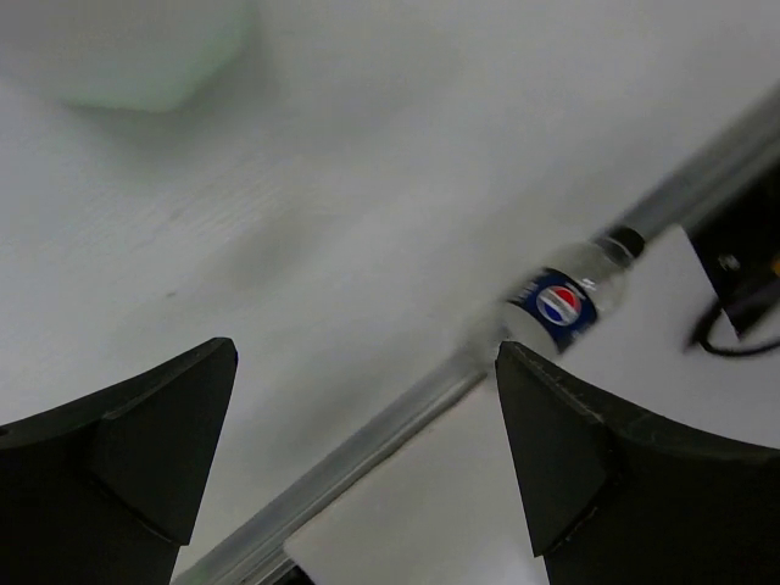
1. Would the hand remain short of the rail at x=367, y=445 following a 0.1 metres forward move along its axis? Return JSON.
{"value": false}
